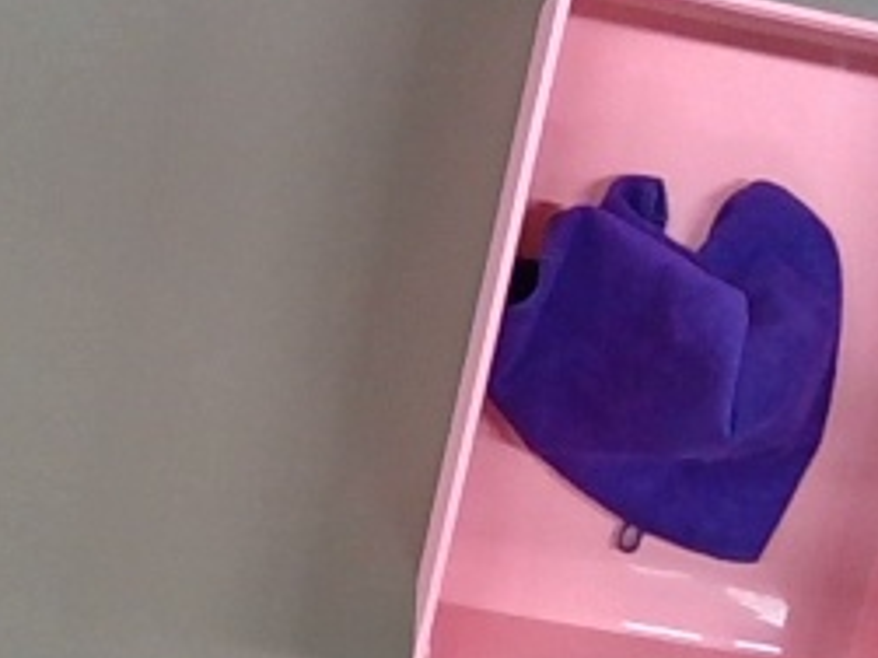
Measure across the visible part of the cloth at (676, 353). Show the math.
Actual span ≈ 14.8 cm
Endpoints: (505, 310), (830, 392)
Span in pixels = √((830 − 505)² + (392 − 310)²) = 335 px
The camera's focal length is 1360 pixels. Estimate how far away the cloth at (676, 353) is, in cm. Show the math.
Distance from the camera = focal length × actual span ÷ span in pixels = 1360 × 14.8 ÷ 335 = 60.1 cm
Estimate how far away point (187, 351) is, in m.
0.641
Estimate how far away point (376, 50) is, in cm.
61.3
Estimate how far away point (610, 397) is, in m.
0.599
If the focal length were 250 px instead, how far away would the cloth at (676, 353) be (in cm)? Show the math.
Distance from the camera = focal length × actual span ÷ span in pixels = 250 × 14.8 ÷ 335 = 11.0 cm
